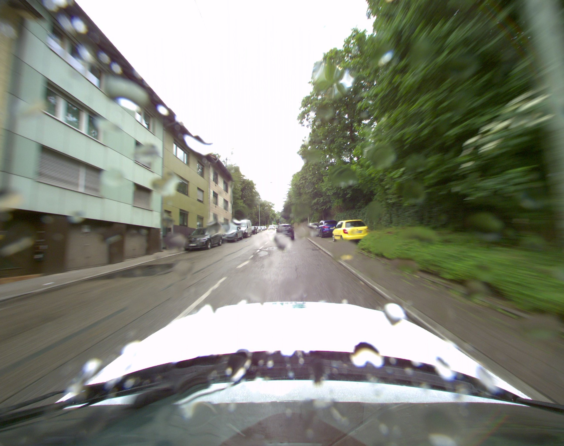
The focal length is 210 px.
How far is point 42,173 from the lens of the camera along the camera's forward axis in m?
7.87

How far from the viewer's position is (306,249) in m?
12.8

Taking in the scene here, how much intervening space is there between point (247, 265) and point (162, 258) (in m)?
6.71

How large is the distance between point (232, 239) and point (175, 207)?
6091 millimetres

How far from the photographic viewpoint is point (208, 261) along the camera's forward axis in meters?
9.11

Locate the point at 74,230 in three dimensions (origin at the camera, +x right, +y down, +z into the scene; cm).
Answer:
(-914, 36, 914)

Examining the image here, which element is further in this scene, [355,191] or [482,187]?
[355,191]

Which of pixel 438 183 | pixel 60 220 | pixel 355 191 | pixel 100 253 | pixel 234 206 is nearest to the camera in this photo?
pixel 438 183

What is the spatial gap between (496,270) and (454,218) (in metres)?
5.42

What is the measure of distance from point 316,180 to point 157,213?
72.2 feet

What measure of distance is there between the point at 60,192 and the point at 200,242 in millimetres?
7511

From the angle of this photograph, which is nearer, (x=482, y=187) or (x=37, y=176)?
(x=482, y=187)

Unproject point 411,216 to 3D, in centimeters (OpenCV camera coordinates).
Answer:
(625, -28, 1054)

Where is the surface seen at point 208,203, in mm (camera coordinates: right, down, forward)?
(-8698, -1992, 23595)

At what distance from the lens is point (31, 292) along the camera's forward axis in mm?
5688

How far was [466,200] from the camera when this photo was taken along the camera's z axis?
165 inches

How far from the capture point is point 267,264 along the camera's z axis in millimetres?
8037

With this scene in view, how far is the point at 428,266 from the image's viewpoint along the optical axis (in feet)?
16.0

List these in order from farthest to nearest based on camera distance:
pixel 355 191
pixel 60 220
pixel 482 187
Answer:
1. pixel 355 191
2. pixel 60 220
3. pixel 482 187

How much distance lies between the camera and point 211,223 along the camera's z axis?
80.2ft

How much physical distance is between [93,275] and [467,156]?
450 inches

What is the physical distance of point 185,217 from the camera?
63.8 feet

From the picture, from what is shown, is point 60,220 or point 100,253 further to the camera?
point 100,253
